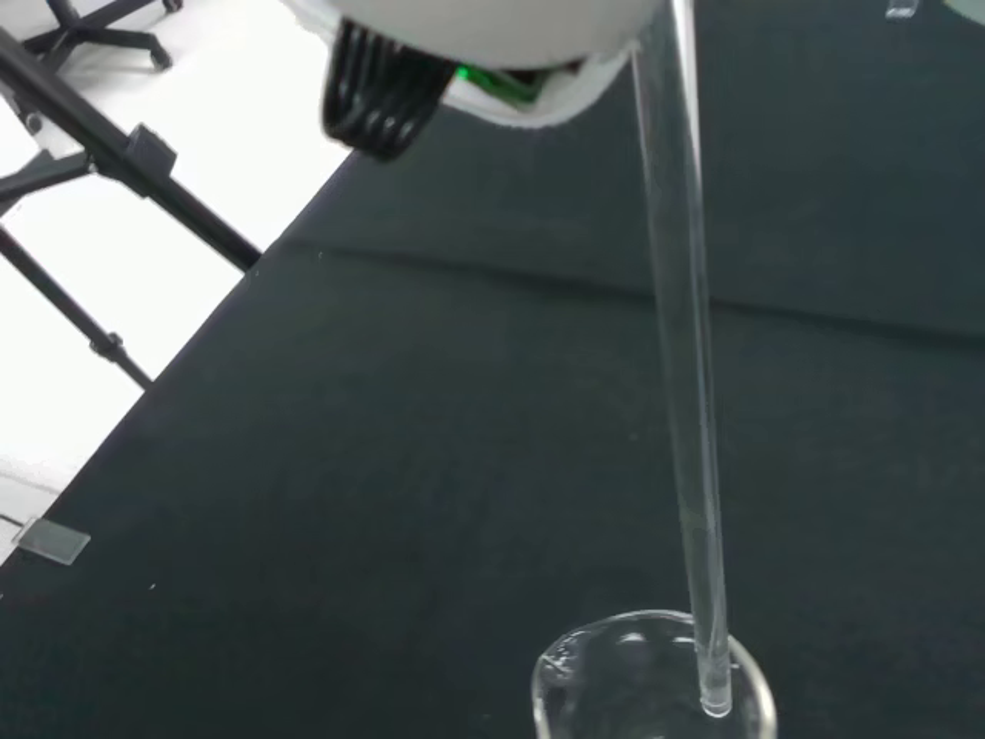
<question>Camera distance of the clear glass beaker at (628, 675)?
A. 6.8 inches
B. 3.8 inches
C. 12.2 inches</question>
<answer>C</answer>
